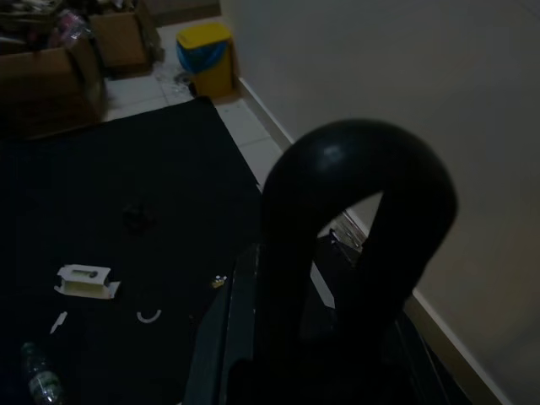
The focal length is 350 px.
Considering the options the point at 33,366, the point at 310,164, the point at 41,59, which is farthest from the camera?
the point at 41,59

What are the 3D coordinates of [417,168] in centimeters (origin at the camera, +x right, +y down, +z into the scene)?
(2.1, -0.5, 5.1)

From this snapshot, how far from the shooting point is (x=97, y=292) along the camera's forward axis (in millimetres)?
782

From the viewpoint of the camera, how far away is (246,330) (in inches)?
2.71

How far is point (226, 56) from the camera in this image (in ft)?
4.16

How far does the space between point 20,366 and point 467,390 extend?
88.6 cm

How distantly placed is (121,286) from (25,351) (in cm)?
20.9

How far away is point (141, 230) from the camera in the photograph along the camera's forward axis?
2.975 feet

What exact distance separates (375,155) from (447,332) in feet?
2.53

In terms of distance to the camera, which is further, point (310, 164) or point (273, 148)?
point (273, 148)

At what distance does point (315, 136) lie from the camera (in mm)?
54

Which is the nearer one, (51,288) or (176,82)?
(51,288)

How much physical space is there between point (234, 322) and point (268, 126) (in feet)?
3.71

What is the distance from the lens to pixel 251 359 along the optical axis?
0.215ft

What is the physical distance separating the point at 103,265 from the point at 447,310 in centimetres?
78.0

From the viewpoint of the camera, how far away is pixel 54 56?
107.5cm

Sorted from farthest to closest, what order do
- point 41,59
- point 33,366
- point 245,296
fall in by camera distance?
1. point 41,59
2. point 33,366
3. point 245,296

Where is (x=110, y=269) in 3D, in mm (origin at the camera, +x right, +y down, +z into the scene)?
(-393, 166, 830)

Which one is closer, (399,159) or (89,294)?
(399,159)

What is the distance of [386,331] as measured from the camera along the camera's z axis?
0.234ft

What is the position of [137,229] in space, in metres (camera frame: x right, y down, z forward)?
(-0.360, 0.076, 0.907)

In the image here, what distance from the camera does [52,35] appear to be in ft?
3.70

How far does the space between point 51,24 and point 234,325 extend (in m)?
1.42
